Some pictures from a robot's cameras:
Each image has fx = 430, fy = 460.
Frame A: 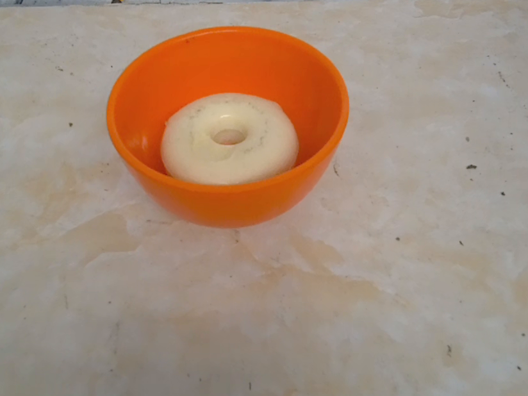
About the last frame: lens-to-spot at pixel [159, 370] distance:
6.7 inches
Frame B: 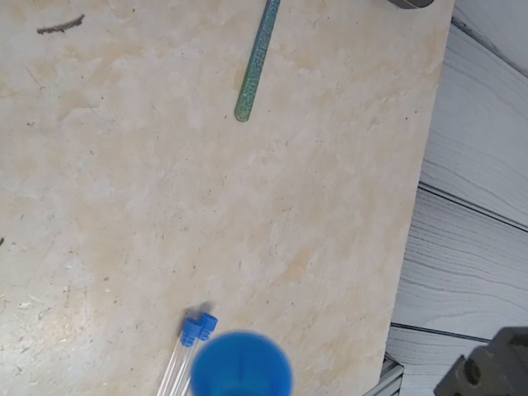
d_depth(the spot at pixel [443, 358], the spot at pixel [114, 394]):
15.4 inches
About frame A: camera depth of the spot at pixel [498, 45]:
12.7 inches
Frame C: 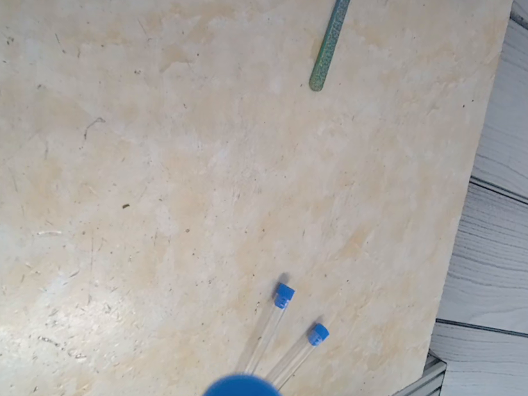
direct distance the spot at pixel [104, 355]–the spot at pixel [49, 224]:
4.2 inches
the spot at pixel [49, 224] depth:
10.0 inches
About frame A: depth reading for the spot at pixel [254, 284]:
7.7 inches
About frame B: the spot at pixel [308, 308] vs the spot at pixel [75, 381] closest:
the spot at pixel [75, 381]
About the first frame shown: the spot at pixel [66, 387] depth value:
6.4 inches
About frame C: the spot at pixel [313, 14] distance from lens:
14.2 inches
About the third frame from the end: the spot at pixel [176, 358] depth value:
6.8 inches
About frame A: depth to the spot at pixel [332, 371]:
6.9 inches
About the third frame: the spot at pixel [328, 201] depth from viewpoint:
17.3 inches
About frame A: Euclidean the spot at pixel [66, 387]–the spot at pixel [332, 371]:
4.2 inches
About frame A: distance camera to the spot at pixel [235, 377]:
6.7 inches
